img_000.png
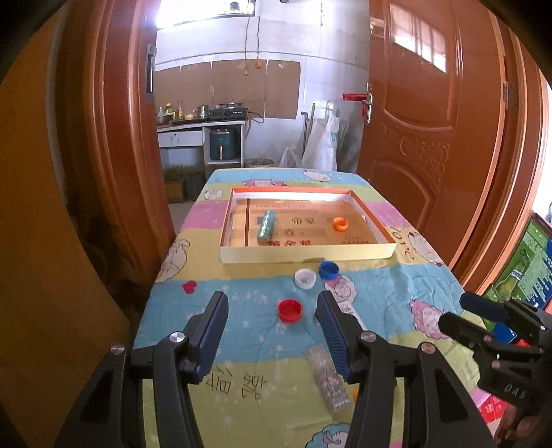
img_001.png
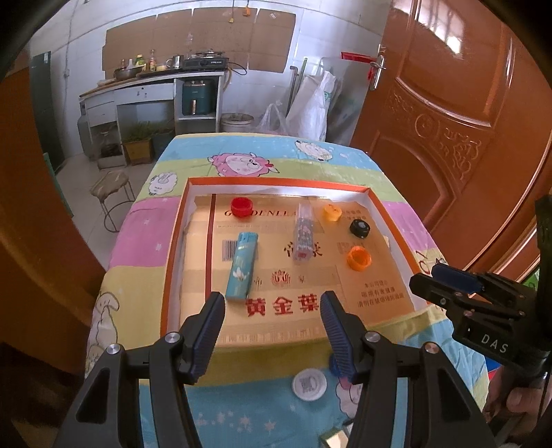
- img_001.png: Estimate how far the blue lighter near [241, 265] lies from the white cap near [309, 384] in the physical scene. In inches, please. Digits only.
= 5.3
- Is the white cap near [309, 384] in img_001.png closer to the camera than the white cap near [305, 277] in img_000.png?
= Yes
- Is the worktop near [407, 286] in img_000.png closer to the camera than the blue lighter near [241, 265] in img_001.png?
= No
